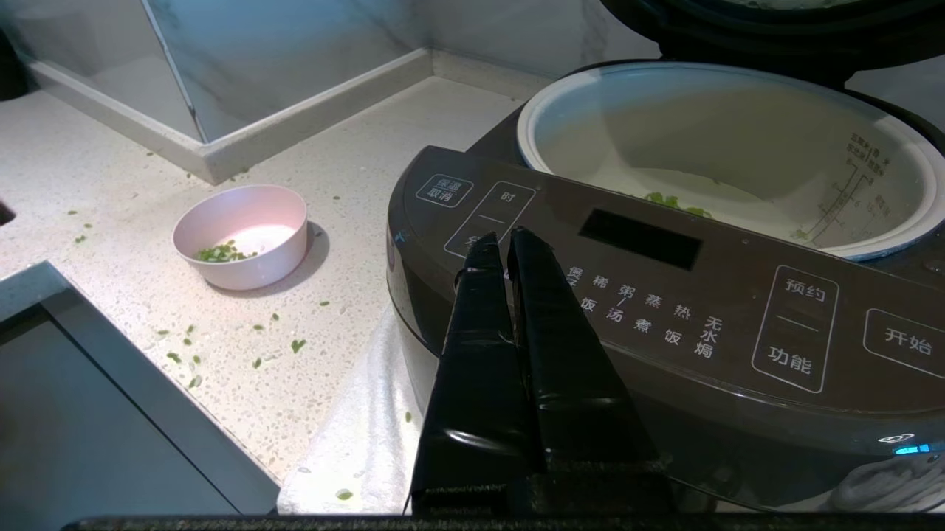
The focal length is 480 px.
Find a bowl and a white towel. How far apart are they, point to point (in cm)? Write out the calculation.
Bowl: at (254, 216), depth: about 49.0 cm
White towel: at (362, 448), depth: about 31.9 cm
Offset across the image: about 23.5 cm
Depth offset = 49.0 - 31.9 = 17.1 cm
Distance = sqrt(offset across the image^2 + depth offset^2) = sqrt(23.5^2 + 17.1^2) = 29.1 cm
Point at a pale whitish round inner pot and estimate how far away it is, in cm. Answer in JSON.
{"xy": [772, 152], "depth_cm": 36.9}
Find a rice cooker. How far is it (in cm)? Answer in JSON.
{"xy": [726, 186], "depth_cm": 40.6}
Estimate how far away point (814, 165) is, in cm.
34.8
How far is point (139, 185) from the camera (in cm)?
56.2
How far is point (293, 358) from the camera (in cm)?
38.0
